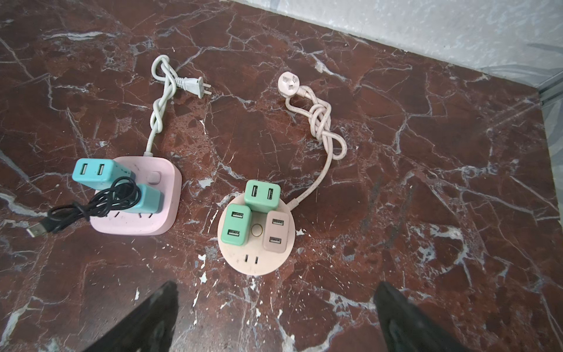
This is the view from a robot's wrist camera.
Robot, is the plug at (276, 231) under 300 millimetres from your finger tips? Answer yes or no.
Yes.
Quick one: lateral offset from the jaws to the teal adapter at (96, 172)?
Left: 18.3 centimetres.
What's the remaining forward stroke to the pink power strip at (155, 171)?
~18.6 centimetres.
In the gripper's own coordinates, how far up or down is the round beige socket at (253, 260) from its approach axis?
Down: 11.0 centimetres.
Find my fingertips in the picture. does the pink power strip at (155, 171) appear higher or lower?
Higher.
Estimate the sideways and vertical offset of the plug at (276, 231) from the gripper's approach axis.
Right: 0.5 centimetres, then down: 5.8 centimetres.
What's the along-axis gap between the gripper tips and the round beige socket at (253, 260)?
~11.5 centimetres.
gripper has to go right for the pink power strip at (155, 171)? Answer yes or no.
No.
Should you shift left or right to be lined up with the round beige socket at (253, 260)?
Left.
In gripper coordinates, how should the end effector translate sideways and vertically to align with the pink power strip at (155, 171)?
Left: 16.0 centimetres, then down: 2.8 centimetres.
